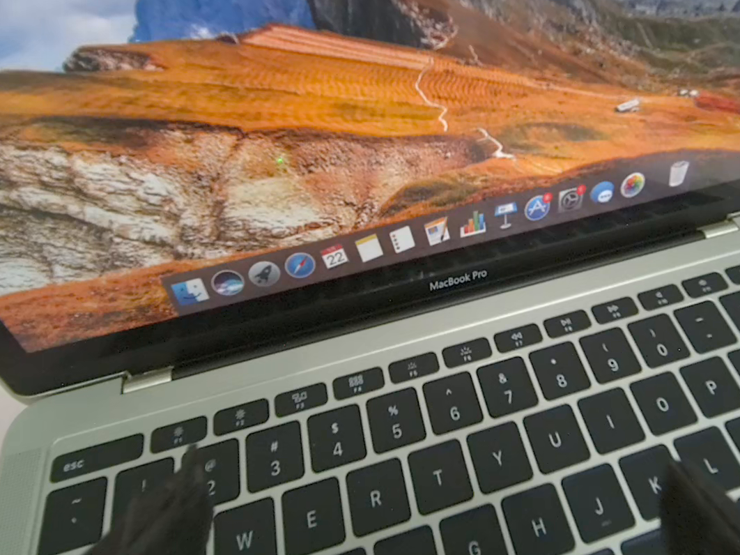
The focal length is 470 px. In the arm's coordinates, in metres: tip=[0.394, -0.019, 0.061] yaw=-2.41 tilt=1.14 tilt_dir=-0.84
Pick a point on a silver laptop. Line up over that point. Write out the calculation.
Silver laptop: pixel (320, 132)
Going straight down, the gripper lands at: (438, 528)
Offset right in the picture ~ -0.031 m
Offset up in the picture ~ 0.082 m
Picture right, in the arm's axes = (cos(yaw), sin(yaw)) = (cos(-2.41), sin(-2.41)) = (-0.744, -0.668)
Picture up, in the arm's axes = (-sin(yaw), cos(yaw)) = (0.668, -0.744)
Move = offset right * picture right + offset up * picture up = -0.031 * (-0.744, -0.668) + 0.082 * (0.668, -0.744) = (0.078, -0.040) m
Target = tip + move = (0.394, -0.019) + (0.078, -0.040) = (0.472, -0.059) m
Distance to move = sqrt(0.078**2 + (-0.040)**2) = 0.088 m
Lined up before moving (within 0.02 m)? 0.088 >= 0.02, so no
